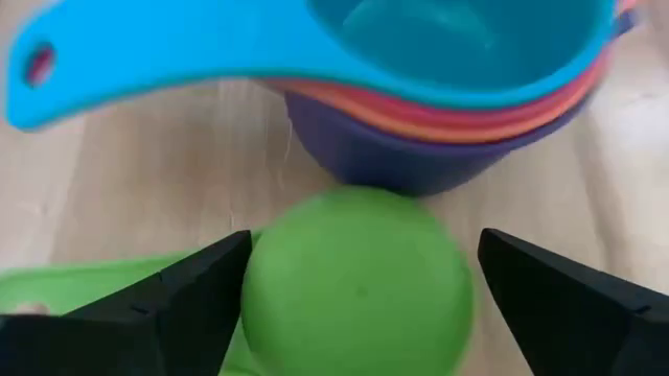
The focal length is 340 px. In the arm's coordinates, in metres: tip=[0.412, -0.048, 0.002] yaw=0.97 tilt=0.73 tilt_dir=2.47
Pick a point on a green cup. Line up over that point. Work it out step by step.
Green cup: at (355, 282)
Spot straight below the gripper: (368, 250)
Offset right in the picture: about -0.008 m
Offset up in the picture: about -0.014 m
Picture right, in the arm's axes = (cos(yaw), sin(yaw)) = (cos(0.97), sin(0.97)) = (0.565, 0.825)
Picture up, in the arm's axes = (-sin(yaw), cos(yaw)) = (-0.825, 0.565)
Move = offset right * picture right + offset up * picture up = -0.008 * (0.565, 0.825) + (-0.014) * (-0.825, 0.565) = (0.007, -0.015) m
Target = tip + move = (0.412, -0.048) + (0.007, -0.015) = (0.419, -0.063) m
Distance to move = sqrt(0.007^2 + (-0.015)^2) = 0.017 m
Lined up already (within 0.02 m)? 0.017 < 0.02, so yes
